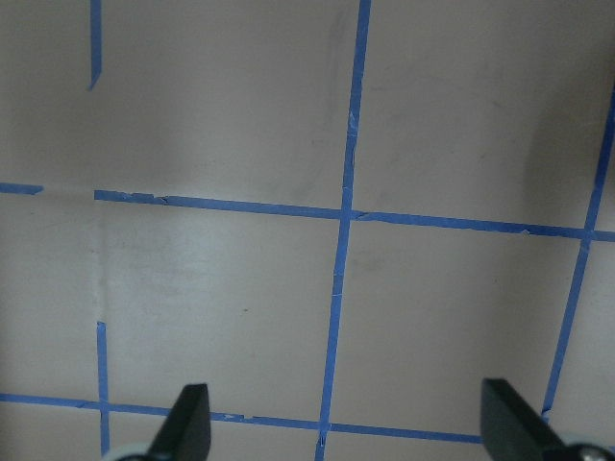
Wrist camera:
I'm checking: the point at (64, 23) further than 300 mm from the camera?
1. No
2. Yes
2

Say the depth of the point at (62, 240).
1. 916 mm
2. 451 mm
2

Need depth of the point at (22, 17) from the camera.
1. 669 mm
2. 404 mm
2

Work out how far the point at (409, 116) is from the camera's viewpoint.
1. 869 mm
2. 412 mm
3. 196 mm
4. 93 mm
2

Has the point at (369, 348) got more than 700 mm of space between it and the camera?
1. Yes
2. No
2

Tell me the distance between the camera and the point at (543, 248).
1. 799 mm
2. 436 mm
2

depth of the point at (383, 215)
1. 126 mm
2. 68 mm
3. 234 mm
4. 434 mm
4

